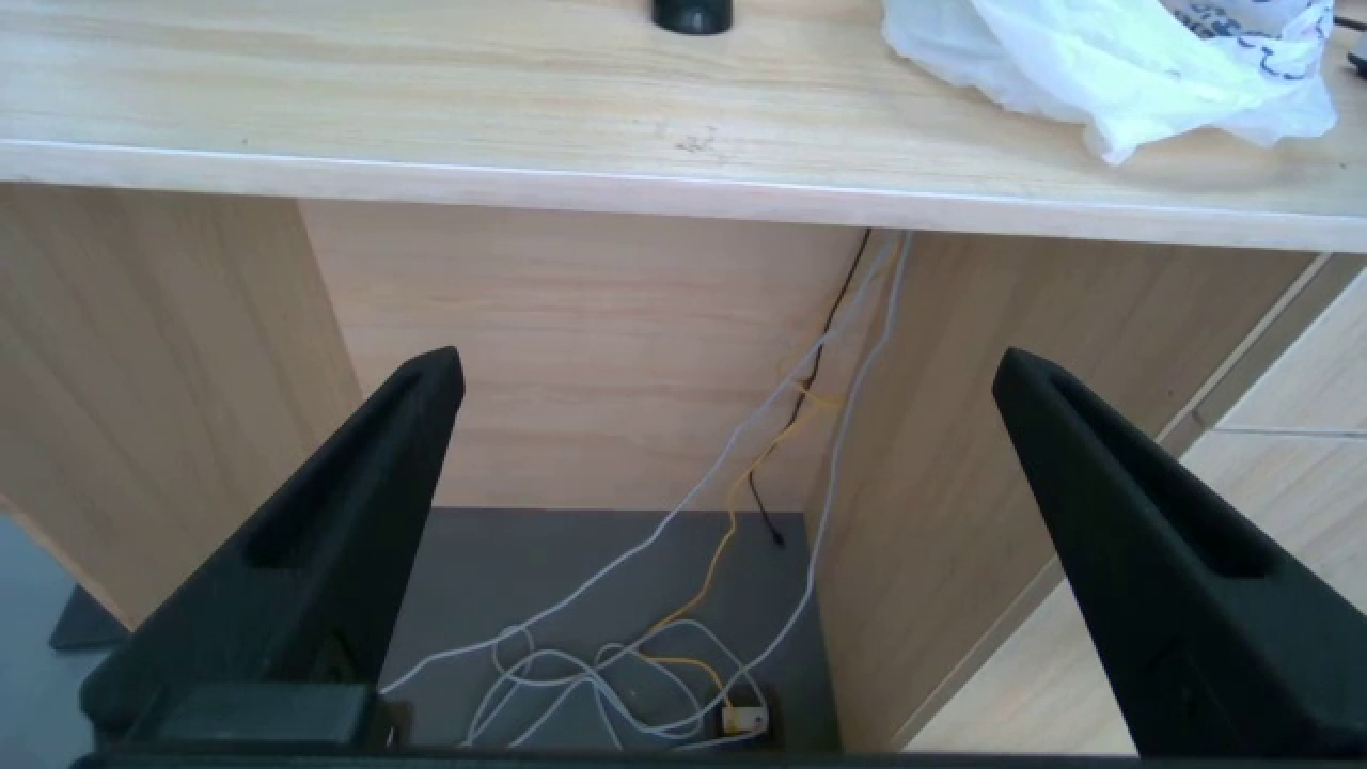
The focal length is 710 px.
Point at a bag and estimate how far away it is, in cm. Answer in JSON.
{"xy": [1145, 71], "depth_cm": 32.6}
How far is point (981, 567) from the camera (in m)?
0.705
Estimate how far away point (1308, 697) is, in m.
0.069
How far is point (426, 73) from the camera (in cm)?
36.1
